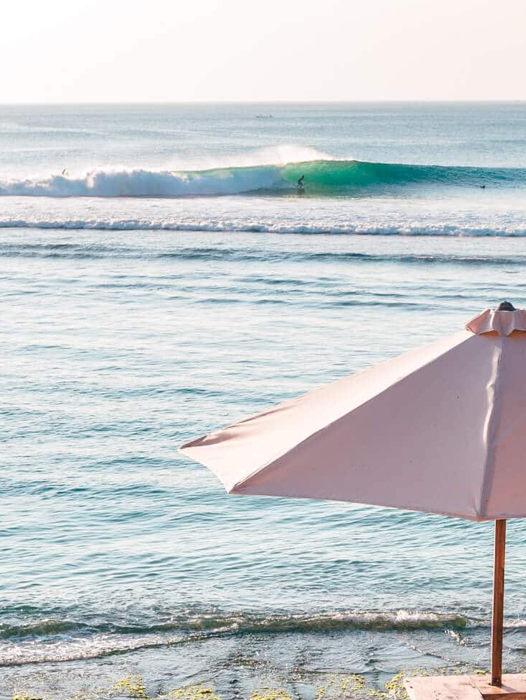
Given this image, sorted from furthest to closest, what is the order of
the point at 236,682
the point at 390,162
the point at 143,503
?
the point at 390,162 → the point at 143,503 → the point at 236,682

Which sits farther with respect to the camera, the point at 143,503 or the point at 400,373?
the point at 143,503

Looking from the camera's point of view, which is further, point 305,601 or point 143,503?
point 143,503

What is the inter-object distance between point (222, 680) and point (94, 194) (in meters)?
49.2

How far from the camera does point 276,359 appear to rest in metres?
22.0

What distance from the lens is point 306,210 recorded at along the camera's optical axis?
49.7m

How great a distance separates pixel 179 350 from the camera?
23139mm

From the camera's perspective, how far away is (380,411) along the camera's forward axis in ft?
16.7

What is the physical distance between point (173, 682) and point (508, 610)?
296 cm

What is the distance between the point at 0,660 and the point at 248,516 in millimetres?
4210

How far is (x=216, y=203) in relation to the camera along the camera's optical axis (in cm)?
5337

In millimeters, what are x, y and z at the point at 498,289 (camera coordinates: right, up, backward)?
(5377, 1390, -30359)

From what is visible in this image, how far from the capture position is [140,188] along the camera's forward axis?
5726 cm

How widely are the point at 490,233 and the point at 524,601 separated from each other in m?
31.4

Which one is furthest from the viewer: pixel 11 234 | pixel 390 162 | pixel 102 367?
pixel 390 162

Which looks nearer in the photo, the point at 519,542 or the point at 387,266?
the point at 519,542

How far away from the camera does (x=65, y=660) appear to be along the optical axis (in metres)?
9.71

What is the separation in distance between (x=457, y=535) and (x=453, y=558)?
0.79 metres

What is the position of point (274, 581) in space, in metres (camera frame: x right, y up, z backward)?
(0.09, -2.00, -11.42)

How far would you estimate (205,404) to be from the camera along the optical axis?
1871 cm

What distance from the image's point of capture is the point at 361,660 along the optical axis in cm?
961

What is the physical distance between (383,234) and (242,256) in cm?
654

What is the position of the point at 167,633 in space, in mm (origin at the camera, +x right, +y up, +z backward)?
(-738, -2186, -10222)
